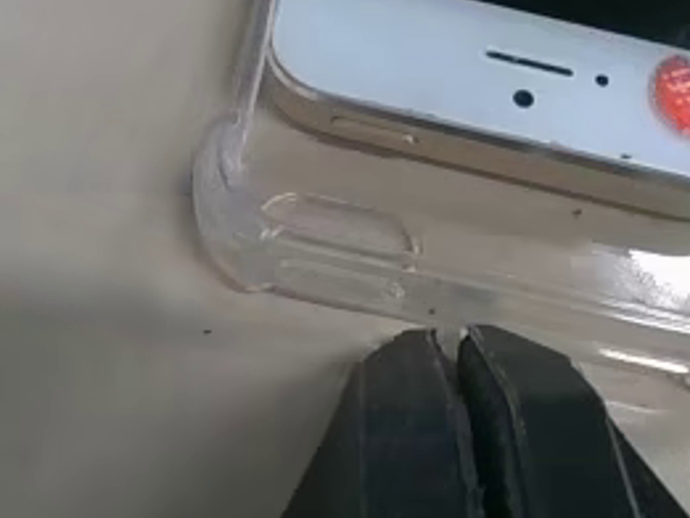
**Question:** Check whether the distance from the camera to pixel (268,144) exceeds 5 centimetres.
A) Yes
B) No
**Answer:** A) Yes

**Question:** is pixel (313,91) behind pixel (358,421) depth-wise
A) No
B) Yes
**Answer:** B) Yes

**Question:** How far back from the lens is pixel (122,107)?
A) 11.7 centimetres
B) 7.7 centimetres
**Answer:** A) 11.7 centimetres

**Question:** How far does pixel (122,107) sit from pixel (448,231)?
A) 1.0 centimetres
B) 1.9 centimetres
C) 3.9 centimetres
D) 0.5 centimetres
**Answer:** C) 3.9 centimetres

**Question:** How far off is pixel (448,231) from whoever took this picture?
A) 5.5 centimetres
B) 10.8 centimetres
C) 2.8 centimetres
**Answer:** B) 10.8 centimetres

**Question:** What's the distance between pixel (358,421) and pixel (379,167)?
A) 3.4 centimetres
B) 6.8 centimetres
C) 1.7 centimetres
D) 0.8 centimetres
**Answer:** A) 3.4 centimetres

